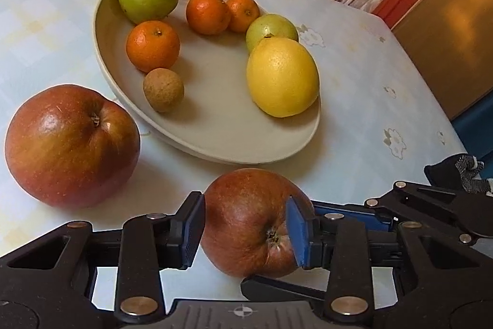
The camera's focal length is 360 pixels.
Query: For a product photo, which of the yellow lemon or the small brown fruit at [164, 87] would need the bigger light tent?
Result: the yellow lemon
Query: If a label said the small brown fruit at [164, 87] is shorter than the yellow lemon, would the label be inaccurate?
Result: no
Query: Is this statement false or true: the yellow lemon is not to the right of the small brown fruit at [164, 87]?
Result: false
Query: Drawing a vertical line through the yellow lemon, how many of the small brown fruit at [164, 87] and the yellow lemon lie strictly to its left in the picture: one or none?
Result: one
